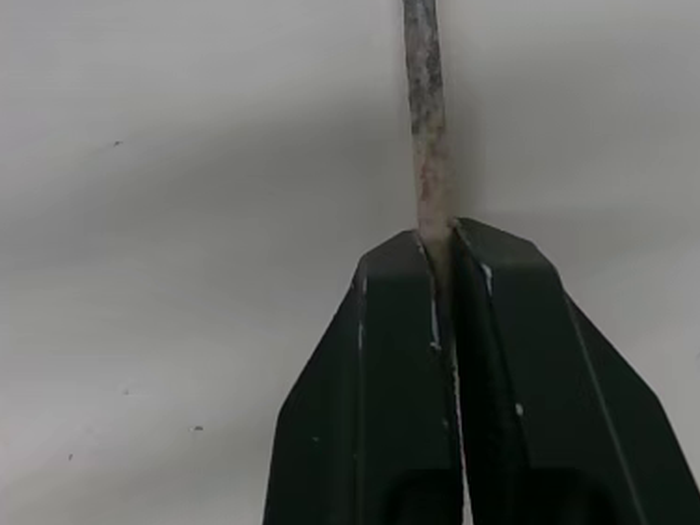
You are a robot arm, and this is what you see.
[request] is the camera less than 4 cm away from the point at (304,449)
Yes or no?
[reply] no
[request] Does the point at (427,82) lie farther from the camera than the point at (412,317)? Yes or no?
[reply] yes
[request] What depth does the camera see the point at (239,138) at? Report lengths in cm.
[reply] 9.9 cm
[request] For this image, determine the depth of the point at (600,222). Report lengths in cm.
[reply] 10.5 cm
[request] So how far away from us is the point at (188,285) in this picture? Report lengths in cm.
[reply] 10.0 cm
[request] What's the camera's distance to the point at (507,278)? Report lengths in cm.
[reply] 7.6 cm
